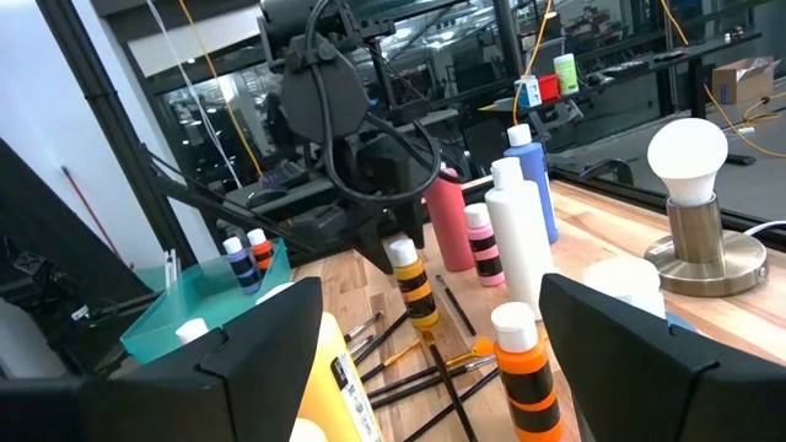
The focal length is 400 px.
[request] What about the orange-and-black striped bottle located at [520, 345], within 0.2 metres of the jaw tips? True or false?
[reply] True.
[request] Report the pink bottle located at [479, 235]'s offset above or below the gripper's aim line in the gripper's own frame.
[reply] Down: 12.3 centimetres.
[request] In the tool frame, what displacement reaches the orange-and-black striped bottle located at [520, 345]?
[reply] Right: 6.3 centimetres, then down: 10.4 centimetres, then forward: 10.9 centimetres.
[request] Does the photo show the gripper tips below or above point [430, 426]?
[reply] Above.
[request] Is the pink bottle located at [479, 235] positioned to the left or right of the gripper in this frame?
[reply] Right.
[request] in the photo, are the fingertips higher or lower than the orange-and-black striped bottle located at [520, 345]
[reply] Higher.
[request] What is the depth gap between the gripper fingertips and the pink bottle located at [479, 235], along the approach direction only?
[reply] 33.8 centimetres.
